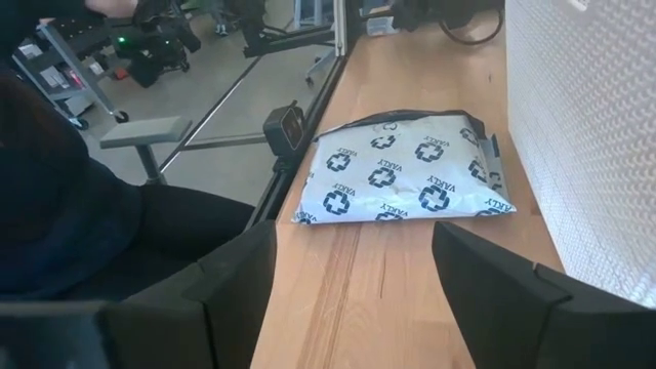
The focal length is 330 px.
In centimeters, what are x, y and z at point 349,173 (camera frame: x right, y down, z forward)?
(2.2, -0.9, 30.7)

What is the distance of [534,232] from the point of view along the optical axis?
0.833 feet

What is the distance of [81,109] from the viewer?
3.050 m

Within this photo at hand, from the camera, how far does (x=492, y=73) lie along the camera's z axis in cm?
45.4

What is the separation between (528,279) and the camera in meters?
0.066

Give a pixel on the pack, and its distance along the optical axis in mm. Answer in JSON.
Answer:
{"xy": [405, 179], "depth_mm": 283}

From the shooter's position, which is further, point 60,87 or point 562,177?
point 60,87

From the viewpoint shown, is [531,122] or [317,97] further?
[317,97]

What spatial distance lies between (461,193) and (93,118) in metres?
3.721

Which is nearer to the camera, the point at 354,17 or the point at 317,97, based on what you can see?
the point at 317,97

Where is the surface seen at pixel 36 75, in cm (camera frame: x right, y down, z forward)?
(-237.6, -88.8, 267.4)

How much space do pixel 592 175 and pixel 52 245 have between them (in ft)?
1.752

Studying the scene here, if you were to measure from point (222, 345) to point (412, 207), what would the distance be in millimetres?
232

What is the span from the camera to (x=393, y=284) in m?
0.255

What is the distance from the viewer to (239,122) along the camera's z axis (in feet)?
8.075

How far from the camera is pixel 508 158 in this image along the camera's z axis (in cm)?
32.3

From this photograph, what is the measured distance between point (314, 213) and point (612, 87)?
228 millimetres

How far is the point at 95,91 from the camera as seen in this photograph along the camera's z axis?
9.433ft
